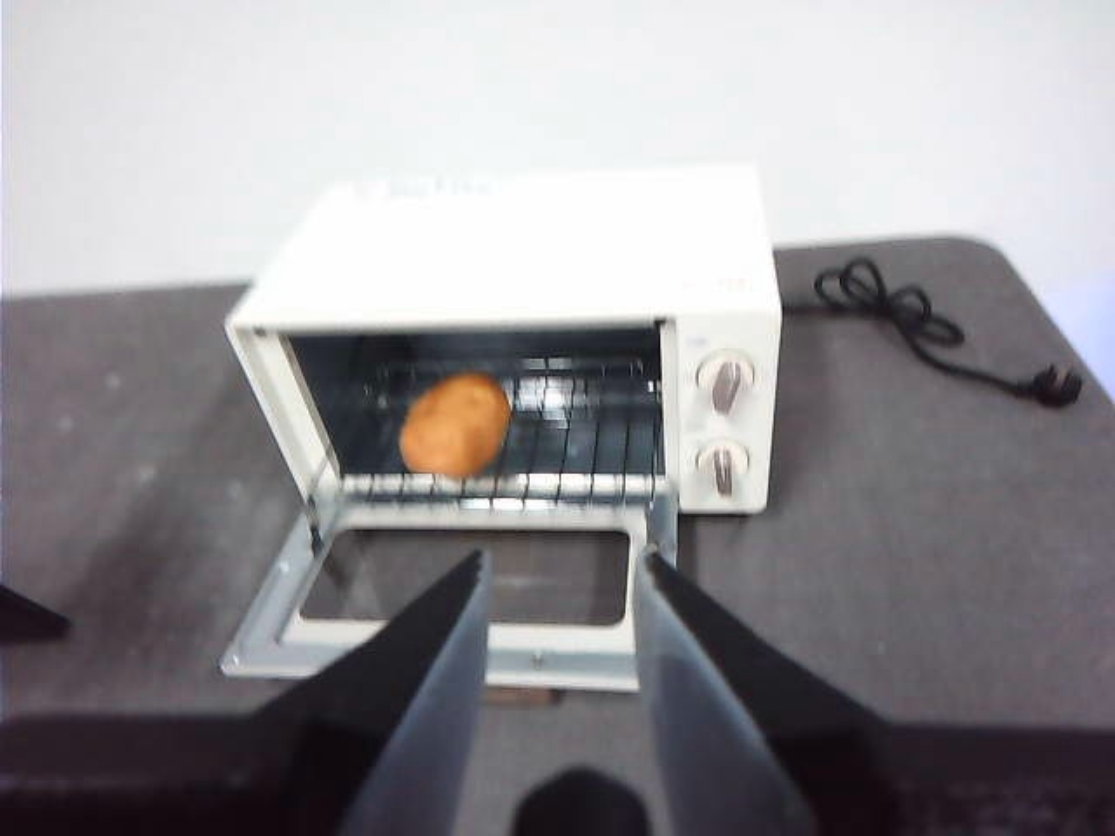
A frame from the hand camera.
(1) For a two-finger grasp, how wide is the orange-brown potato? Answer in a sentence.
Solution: That'd be about 7.0 cm.
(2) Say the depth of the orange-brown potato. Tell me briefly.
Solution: Roughly 53.6 cm from the viewpoint.
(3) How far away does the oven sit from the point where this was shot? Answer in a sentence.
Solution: I'd say 50.1 cm.
